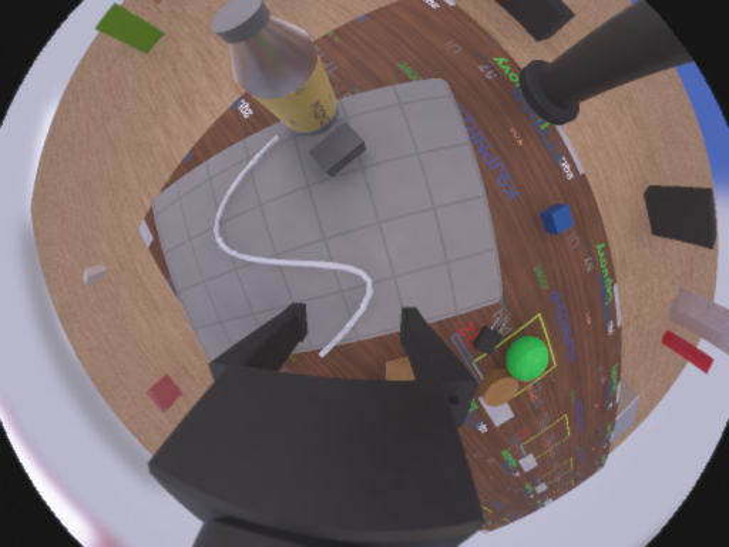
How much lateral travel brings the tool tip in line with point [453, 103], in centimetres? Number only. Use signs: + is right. +10.0
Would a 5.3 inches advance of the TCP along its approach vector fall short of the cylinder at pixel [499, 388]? no
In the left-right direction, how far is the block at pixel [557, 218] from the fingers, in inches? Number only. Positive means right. +8.6
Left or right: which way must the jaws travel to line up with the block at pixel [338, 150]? left
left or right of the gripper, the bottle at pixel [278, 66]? left
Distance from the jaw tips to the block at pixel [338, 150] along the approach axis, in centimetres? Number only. 6.7
